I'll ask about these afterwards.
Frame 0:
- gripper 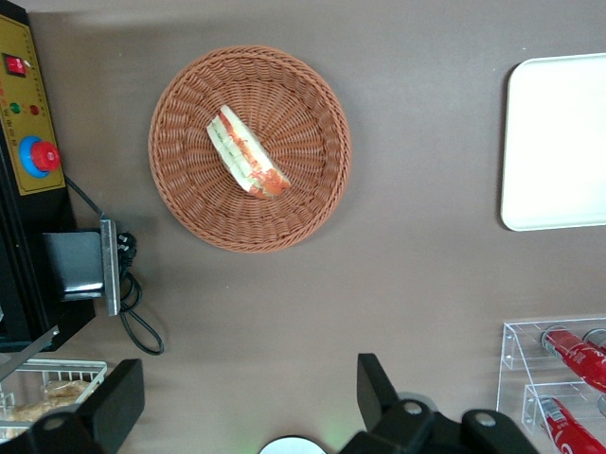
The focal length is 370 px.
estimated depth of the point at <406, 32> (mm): 541
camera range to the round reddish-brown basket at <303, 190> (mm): 581
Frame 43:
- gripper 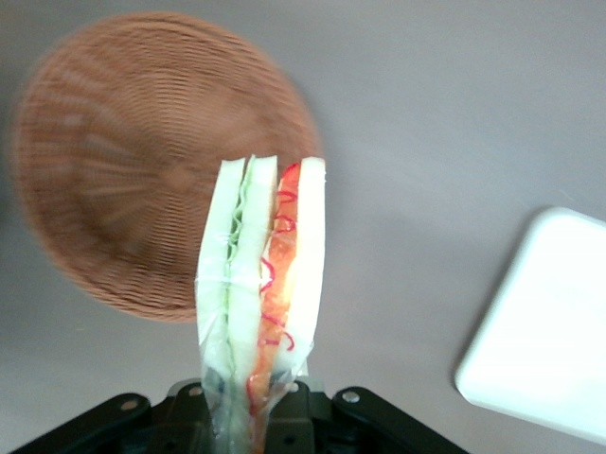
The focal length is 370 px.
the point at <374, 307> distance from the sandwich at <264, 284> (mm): 351
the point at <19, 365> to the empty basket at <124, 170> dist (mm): 281
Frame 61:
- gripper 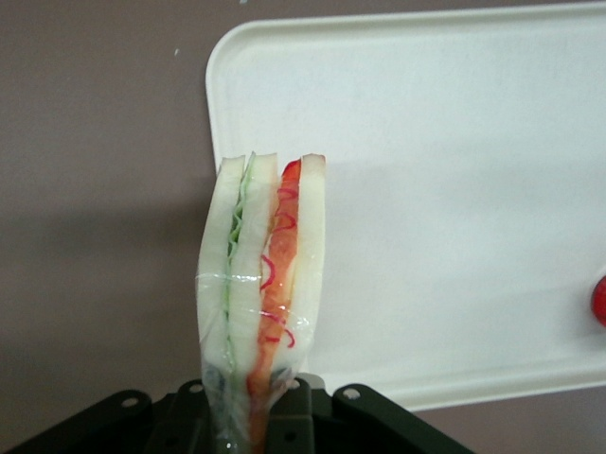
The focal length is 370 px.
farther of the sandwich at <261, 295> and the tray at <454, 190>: tray
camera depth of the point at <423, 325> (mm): 261
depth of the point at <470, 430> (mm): 281
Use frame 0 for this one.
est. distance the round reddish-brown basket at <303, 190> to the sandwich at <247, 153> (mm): 123
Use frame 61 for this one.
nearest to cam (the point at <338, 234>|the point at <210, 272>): point at <210, 272>
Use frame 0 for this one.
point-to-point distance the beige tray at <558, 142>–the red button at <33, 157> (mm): 774
